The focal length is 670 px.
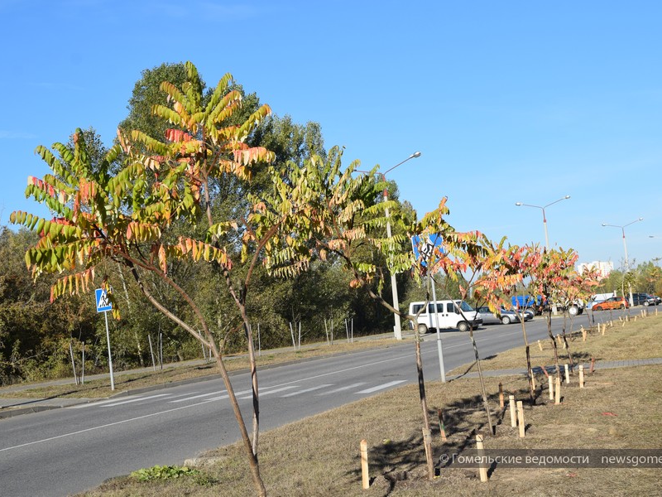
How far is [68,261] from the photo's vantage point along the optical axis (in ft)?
14.9

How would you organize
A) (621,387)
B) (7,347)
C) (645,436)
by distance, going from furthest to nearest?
(7,347), (621,387), (645,436)

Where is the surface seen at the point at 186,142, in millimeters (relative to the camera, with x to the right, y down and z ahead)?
(-1109, -810, 5173)

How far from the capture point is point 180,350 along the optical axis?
32.8m

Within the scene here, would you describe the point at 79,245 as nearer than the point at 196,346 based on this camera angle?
Yes

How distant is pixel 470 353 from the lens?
2424 cm

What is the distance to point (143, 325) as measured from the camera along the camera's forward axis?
30865 mm

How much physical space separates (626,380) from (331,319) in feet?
97.6

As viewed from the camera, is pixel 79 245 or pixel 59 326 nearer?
pixel 79 245

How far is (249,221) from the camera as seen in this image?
6653 mm

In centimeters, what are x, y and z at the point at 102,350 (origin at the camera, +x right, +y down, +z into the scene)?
(-1004, 449, 2962)

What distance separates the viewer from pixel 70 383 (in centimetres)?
2395

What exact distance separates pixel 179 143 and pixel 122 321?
27493mm

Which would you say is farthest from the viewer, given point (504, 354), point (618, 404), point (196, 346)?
point (196, 346)

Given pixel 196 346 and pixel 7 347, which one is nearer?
pixel 7 347

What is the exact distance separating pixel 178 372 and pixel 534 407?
1678 cm

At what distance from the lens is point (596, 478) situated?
21.4 ft

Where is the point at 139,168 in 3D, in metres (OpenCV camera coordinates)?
(-1.32, -0.55, 4.66)

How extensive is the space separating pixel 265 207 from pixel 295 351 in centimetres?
2615

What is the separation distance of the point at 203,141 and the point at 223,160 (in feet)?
1.21

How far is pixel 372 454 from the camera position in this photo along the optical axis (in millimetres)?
8212

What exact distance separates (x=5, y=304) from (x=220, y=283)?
10917 mm

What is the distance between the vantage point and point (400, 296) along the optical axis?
53143 millimetres
